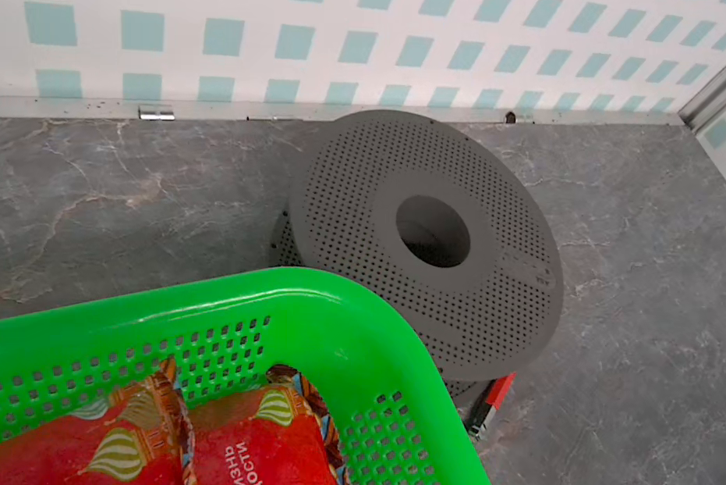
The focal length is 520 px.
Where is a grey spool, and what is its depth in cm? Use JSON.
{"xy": [410, 213], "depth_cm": 36.0}
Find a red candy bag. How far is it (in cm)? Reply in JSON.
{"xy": [270, 483], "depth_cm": 25.1}
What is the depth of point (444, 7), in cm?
44.7
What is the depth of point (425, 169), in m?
0.368
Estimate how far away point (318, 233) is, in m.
0.314
